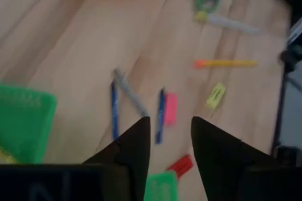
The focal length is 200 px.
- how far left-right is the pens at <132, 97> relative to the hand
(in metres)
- 0.045 m to the left
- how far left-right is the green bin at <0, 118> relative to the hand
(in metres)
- 0.187 m to the left
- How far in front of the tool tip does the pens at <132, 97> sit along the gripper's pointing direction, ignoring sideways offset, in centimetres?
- 18.4 cm
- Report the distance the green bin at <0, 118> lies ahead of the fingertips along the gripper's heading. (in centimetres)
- 10.3 cm
